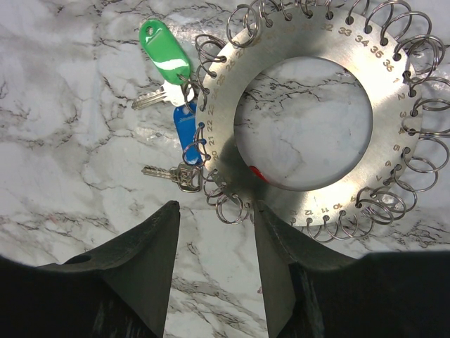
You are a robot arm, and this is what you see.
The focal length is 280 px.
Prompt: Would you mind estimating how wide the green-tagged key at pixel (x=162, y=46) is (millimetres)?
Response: Approximately 23 mm.

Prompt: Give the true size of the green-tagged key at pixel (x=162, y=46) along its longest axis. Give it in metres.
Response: Approximately 0.045 m.

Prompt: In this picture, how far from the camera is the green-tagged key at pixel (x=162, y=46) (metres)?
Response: Approximately 0.191 m.

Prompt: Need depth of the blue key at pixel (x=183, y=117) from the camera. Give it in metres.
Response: Approximately 0.205 m.

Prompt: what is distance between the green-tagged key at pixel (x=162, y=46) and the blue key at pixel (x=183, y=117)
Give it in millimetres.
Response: Approximately 51 mm.

